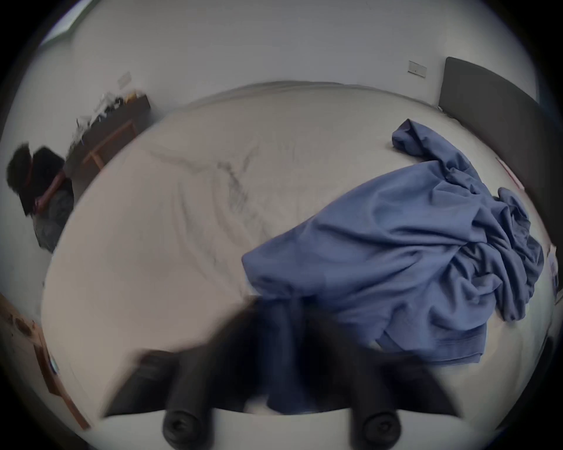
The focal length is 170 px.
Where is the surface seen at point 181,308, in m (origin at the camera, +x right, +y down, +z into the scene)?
(-0.087, 0.071, 0.116)

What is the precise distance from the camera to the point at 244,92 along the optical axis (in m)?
0.68

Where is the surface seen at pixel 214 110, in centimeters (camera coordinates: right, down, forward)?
(-26.2, -44.7, 51.0)

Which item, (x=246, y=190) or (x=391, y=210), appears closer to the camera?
(x=391, y=210)

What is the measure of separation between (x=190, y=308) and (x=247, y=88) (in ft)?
3.51

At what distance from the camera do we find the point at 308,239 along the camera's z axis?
13.2 cm

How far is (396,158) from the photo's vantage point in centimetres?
21.3

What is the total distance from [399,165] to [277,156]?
18.7cm

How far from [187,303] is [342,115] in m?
0.47

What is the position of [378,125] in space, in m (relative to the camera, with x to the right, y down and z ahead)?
(0.228, -0.237, 0.302)

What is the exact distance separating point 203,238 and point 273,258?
0.08 m

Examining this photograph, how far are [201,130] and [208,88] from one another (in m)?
0.86

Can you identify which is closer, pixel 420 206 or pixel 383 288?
pixel 383 288

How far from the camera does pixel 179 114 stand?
0.65 metres

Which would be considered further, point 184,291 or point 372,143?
point 372,143

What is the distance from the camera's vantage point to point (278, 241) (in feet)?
0.45

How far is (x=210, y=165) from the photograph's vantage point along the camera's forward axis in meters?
0.24

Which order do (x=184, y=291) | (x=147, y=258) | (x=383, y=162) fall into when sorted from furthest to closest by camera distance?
(x=383, y=162) → (x=147, y=258) → (x=184, y=291)

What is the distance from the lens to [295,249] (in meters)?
0.13

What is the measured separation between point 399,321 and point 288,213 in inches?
5.43

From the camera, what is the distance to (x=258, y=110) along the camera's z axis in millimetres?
410

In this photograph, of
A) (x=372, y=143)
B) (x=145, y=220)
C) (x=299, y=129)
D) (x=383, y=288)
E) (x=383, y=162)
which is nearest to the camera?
(x=383, y=288)

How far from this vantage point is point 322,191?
180 mm
